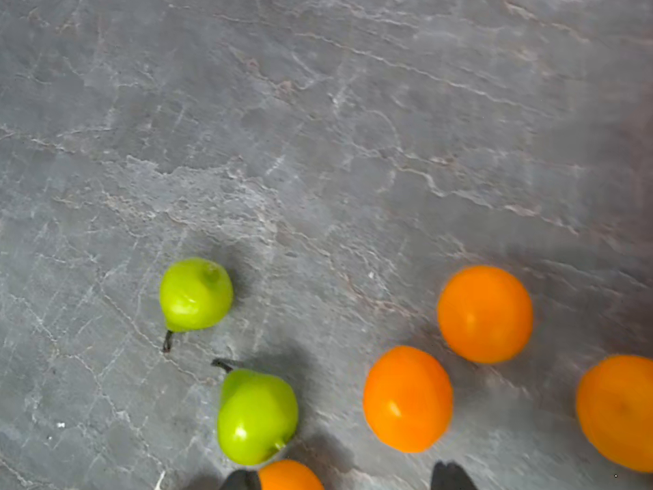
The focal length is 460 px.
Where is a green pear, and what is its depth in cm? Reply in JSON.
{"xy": [259, 406], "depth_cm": 16.9}
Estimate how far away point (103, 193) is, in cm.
24.2
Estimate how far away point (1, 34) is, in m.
0.29
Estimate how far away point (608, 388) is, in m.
0.14
